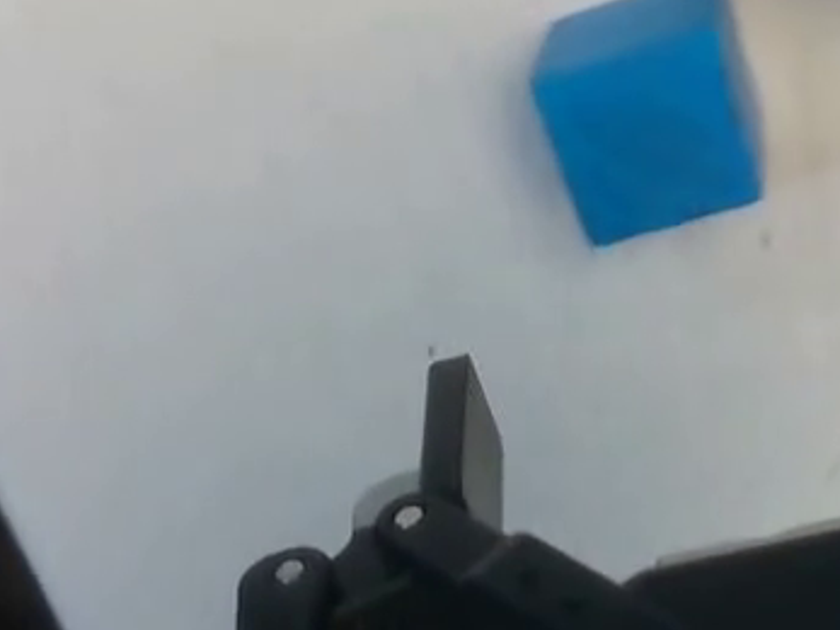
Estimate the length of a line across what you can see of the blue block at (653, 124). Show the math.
Actual size ≈ 6.3 cm
Edge pixels: (616, 0), (683, 220)
Apparent size = √((683 − 616)² + (220 − 0)²) = 230 px
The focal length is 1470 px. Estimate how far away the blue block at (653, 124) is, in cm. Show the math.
Depth = focal length × actual size ÷ apparent size = 1470 × 6.3 ÷ 230 = 40.3 cm
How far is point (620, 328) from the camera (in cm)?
46.4
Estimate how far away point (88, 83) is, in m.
0.440
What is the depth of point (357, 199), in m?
0.450
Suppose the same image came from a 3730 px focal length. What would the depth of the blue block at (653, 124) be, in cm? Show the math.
Depth = focal length × actual size ÷ apparent size = 3730 × 6.3 ÷ 230 = 102.2 cm
